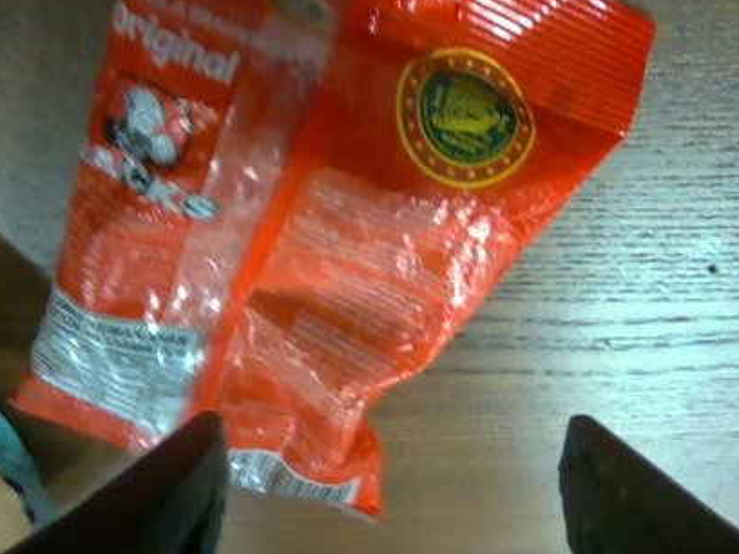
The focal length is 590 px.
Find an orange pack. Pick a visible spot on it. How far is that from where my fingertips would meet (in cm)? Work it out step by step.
Where the fingertips would meet: at (390, 445), depth ≈ 9.5 cm
Orange pack: at (366, 93), depth ≈ 11.0 cm
Ahead = object depth − fingertip depth = 11.0 − 9.5 = 1.5 cm
Right of the fingertips ≈ -0.4 cm
Down from the fingertips ≈ -6.0 cm
Straight-line distance = √(ahead² + right² + down²) = √(1.5² + (-0.4)² + (-6.0)²) = 6.2 cm
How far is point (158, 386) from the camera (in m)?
0.140
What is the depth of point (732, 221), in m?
0.153
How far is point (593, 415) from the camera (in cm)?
18.9
